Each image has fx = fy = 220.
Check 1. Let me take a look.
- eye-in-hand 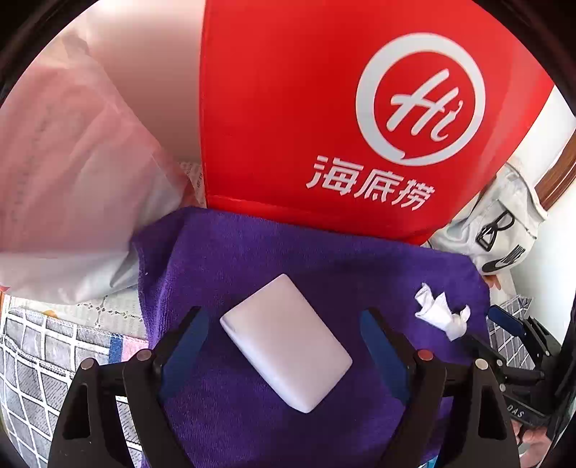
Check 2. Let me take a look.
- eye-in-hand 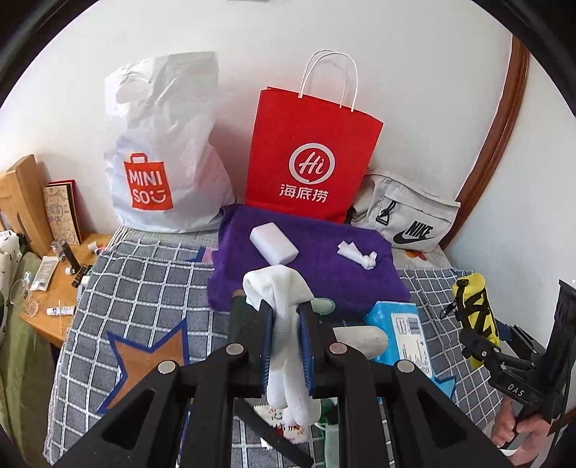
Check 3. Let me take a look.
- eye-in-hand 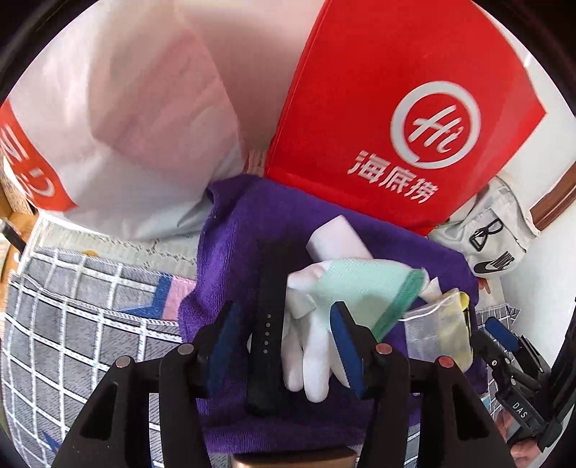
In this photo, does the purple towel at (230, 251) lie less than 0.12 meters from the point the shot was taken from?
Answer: no
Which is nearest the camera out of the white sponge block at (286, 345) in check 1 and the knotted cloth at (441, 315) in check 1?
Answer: The white sponge block is the nearer one.
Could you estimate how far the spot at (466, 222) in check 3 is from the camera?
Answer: Close to 0.237 meters.
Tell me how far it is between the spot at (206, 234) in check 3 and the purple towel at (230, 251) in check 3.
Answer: approx 0.026 meters
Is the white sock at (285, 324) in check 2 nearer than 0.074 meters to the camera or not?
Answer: no
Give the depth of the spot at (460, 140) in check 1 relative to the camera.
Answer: 0.091 meters.
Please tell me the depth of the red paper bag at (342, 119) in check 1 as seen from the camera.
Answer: Roughly 0.093 meters from the viewpoint.
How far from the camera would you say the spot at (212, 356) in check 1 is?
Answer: I'd say 0.122 meters.
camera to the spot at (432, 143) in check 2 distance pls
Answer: Roughly 0.471 meters from the viewpoint.
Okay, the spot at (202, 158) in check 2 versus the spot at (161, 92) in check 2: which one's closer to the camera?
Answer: It's the spot at (161, 92) in check 2.
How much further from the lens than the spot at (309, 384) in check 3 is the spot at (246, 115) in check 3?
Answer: It's 0.097 meters farther away.
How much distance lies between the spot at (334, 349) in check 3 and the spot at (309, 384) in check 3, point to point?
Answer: roughly 0.029 meters
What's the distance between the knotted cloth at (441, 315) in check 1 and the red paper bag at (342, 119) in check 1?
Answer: ~0.212 meters
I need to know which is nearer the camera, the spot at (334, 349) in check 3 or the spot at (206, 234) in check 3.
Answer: The spot at (334, 349) in check 3 is nearer.
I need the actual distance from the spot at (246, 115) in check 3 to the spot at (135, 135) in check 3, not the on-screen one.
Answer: roughly 0.188 meters
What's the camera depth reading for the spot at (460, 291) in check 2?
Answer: Looks like 0.172 meters.
